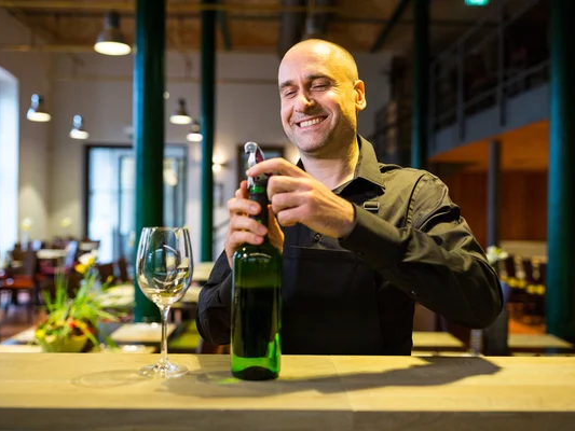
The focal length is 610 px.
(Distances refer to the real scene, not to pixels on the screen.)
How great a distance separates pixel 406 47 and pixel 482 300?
13926 mm

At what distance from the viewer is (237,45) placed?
14387 mm

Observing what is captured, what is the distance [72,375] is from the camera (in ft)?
3.16

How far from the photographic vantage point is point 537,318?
862 centimetres

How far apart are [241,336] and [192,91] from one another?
14.2 meters

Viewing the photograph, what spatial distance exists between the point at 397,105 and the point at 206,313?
11.7m

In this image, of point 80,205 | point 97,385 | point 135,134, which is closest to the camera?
point 97,385

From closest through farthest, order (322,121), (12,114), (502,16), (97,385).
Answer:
(97,385), (322,121), (502,16), (12,114)

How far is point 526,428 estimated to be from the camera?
810mm

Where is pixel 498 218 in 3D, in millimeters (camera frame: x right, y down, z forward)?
(3306, 42, 9517)

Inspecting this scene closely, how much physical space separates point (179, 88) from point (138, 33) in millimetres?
10526

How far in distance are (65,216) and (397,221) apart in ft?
46.0

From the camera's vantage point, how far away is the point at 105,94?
47.3ft

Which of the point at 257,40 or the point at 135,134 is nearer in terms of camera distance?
the point at 135,134

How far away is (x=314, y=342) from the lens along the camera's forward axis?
133 cm

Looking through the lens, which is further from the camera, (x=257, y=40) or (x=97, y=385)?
(x=257, y=40)

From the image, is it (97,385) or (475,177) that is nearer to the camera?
(97,385)

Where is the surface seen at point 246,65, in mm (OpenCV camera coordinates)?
(-981, -3602, 14552)

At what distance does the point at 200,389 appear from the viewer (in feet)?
2.92

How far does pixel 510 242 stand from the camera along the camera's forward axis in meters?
14.9

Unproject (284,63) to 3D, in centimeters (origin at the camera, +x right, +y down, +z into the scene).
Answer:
(-1, -34, 136)

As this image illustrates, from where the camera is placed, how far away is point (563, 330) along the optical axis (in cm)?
501

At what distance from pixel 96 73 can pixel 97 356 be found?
46.9ft
